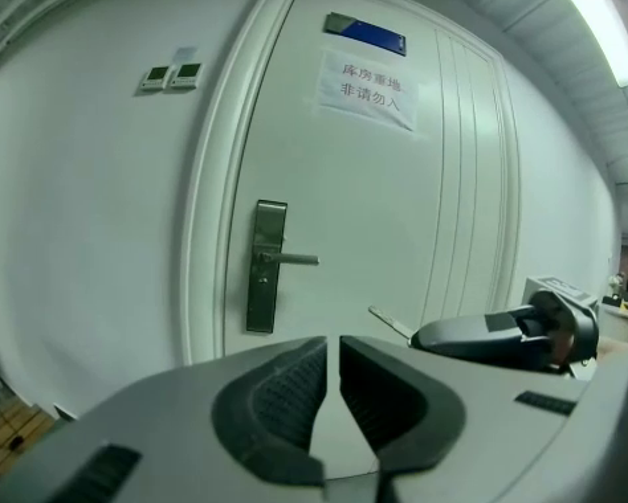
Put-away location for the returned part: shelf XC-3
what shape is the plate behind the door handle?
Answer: It's a tall, narrow rectangle.
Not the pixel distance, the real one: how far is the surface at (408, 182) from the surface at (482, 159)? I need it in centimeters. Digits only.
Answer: 35.5
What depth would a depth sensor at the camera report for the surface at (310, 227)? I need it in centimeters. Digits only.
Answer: 48.5
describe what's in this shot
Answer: A gripper faces a closed pale door with a dark handle plate and a sheet of Chinese text on it, with two small wall controllers to the left and a grey and black device at the right.
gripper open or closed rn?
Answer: Nearly closed, small gap left
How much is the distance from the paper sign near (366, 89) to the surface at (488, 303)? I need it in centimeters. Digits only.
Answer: 84.5
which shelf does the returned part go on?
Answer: It goes on shelf XC-3.
